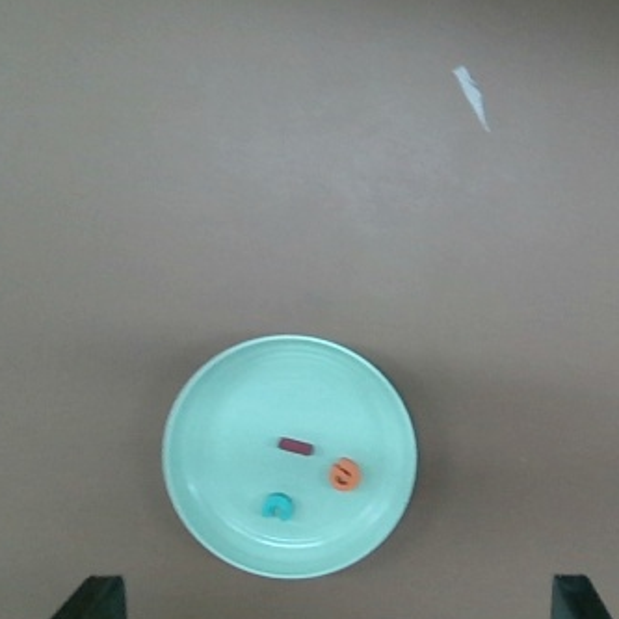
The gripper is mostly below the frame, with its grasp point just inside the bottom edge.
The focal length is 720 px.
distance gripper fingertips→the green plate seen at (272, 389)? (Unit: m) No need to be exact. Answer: 0.42 meters
